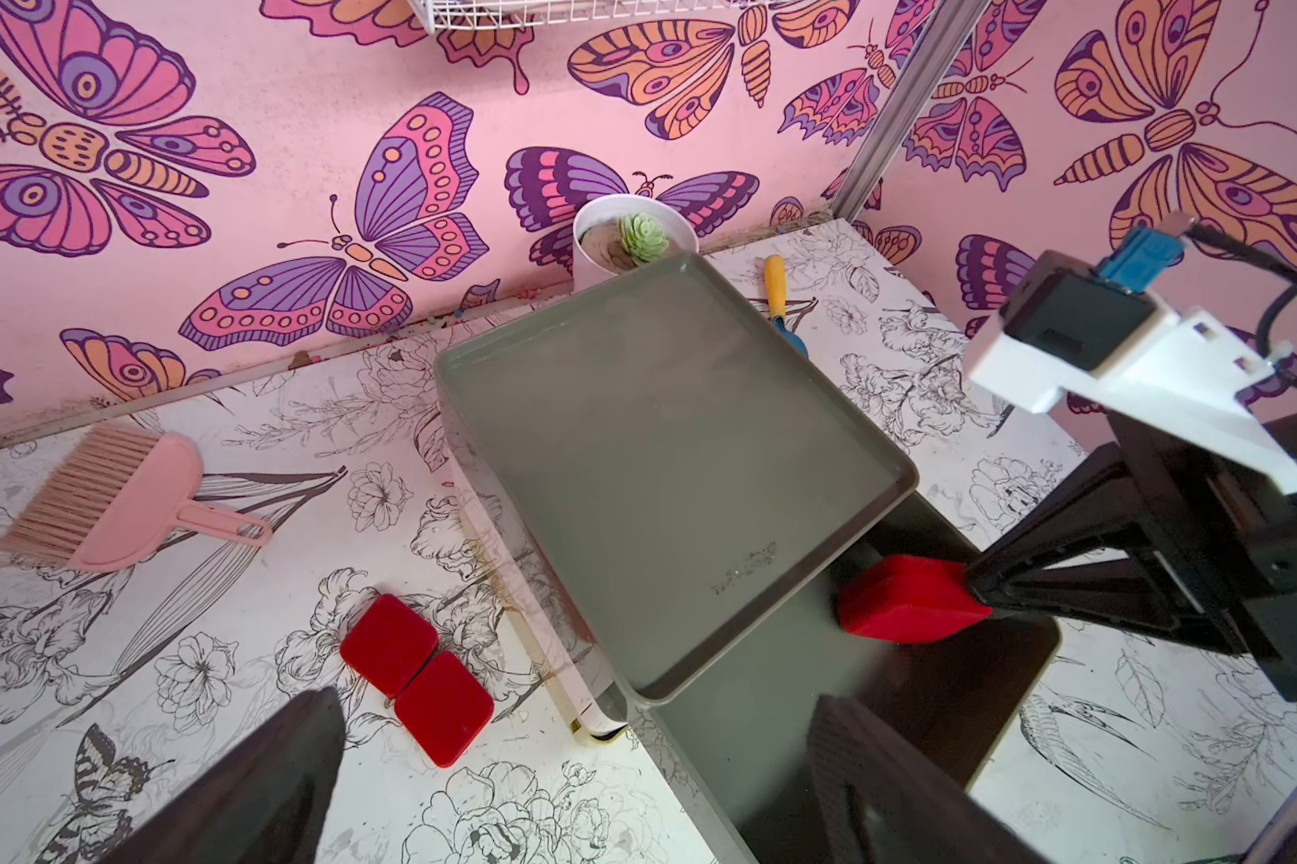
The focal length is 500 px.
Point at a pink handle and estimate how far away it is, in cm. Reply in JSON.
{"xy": [197, 516], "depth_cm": 42.8}
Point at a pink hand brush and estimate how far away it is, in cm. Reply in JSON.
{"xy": [107, 507], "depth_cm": 41.8}
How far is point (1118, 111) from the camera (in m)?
0.51
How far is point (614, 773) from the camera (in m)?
0.37
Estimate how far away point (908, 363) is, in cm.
61.4
